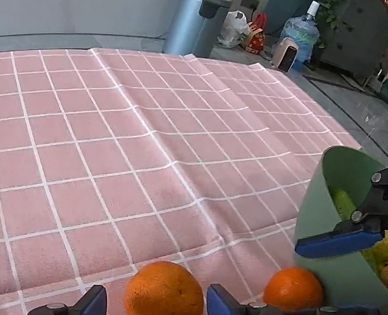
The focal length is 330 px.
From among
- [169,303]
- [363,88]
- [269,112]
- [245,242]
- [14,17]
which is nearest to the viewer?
[169,303]

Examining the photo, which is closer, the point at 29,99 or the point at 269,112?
the point at 29,99

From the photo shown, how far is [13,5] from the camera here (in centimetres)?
120.9

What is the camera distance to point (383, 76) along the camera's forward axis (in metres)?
3.384

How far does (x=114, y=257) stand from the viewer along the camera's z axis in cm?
20.8

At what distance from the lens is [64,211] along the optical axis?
22.2cm

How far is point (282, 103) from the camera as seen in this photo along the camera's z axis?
545mm

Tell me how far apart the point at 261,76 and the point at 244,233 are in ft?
1.378

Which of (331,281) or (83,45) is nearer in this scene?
(331,281)

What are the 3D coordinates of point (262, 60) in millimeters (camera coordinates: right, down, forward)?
(490, -698, 2212)

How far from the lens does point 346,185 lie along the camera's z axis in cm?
32.0

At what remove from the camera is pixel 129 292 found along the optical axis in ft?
0.541

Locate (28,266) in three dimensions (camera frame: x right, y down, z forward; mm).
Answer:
(-104, 66, 178)

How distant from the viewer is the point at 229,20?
2001 mm

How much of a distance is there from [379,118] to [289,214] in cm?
278.9

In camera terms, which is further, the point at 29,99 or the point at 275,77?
the point at 275,77

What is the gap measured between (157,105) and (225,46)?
186.9 cm

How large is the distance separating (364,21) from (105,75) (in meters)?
2.952

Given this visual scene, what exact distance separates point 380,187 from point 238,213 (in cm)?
14.2

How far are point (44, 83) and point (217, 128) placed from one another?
20.9cm

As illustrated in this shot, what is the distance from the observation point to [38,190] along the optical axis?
22.7cm

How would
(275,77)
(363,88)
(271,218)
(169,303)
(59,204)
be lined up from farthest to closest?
(363,88)
(275,77)
(271,218)
(59,204)
(169,303)

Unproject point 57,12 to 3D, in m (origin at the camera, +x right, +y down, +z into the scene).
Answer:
(-0.618, -0.728, 1.365)
